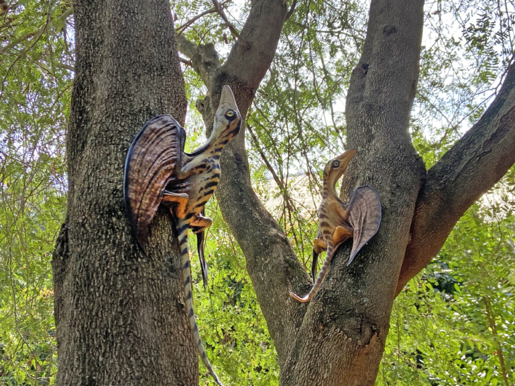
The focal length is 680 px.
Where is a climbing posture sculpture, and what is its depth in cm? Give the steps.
Location: (342, 218)
Edge pixels: (308, 300), (355, 150)
Size in the image = √((355 - 308)² + (300 - 150)²) = 157 px
Actual size ≈ 50.0 cm
Distance from the camera = focal length · actual size / size in the image = 680 · 50.0 / 157 = 216.6 cm
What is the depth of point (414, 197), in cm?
213.1
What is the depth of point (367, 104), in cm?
238.0
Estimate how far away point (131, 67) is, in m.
1.739
